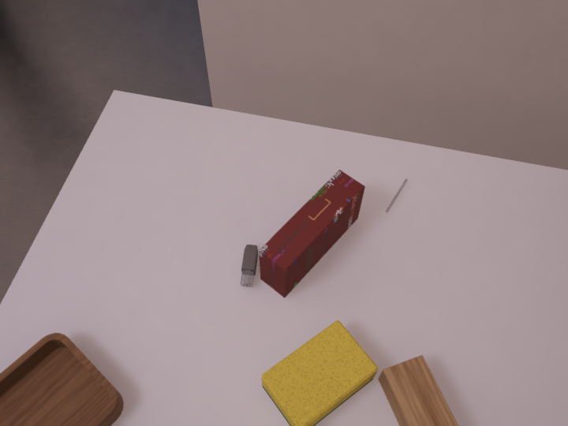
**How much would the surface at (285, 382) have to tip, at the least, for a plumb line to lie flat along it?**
90 deg

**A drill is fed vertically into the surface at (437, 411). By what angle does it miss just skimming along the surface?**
90 deg

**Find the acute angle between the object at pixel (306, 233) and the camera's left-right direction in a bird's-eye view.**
50 deg

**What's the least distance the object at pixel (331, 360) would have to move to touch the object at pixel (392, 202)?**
15.1 centimetres

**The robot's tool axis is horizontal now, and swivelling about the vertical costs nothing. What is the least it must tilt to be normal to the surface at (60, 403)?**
90 deg

